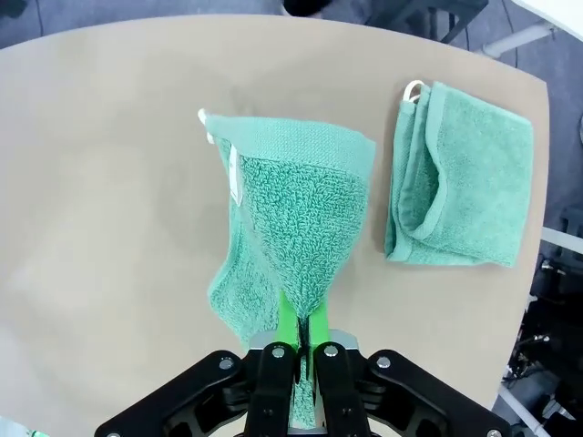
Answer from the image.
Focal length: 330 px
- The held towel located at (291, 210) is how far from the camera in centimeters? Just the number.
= 12.3
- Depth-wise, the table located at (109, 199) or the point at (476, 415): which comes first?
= point at (476, 415)
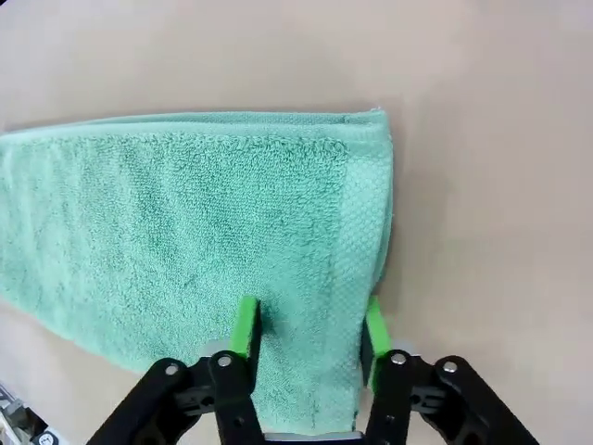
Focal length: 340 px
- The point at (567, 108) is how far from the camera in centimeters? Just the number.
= 10.4
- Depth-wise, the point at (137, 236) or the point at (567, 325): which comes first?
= point at (567, 325)
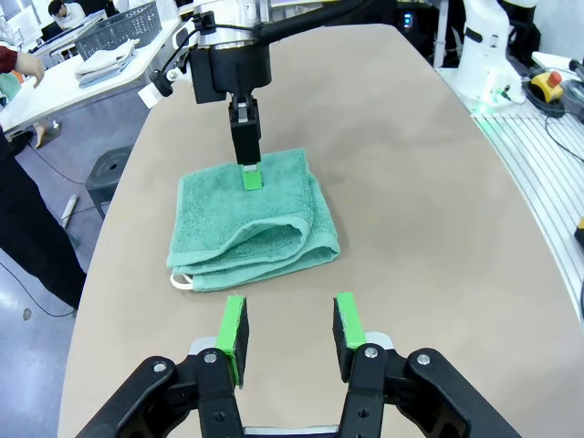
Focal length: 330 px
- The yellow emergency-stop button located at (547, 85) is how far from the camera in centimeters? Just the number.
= 67.6
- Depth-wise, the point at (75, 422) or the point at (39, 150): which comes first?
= point at (75, 422)
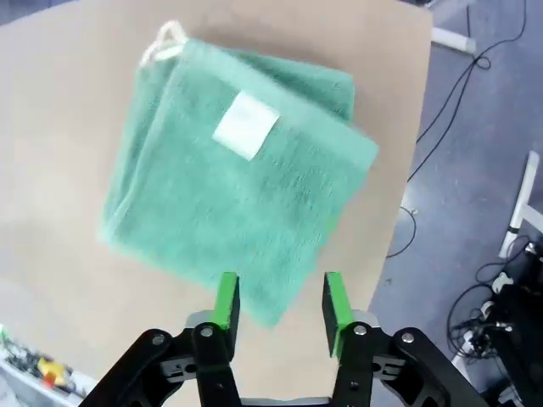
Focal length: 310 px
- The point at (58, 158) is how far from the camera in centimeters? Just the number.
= 28.8
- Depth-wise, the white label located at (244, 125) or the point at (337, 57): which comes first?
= white label located at (244, 125)
